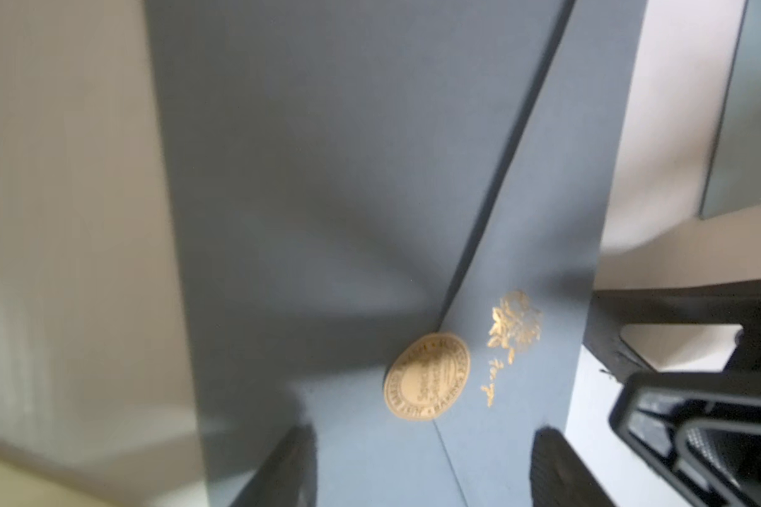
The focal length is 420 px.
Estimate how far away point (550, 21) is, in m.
0.10
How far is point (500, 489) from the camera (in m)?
0.15
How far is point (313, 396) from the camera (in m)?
0.10
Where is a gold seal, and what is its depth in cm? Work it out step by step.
Pixel: (429, 374)
Edges: (395, 414), (461, 340)
Span in pixels = √((461 - 395)² + (414 - 340)²) = 99 px
Real span ≈ 2.6 cm
Distance = focal length × real span / span in pixels = 420 × 2.6 / 99 = 11.0 cm
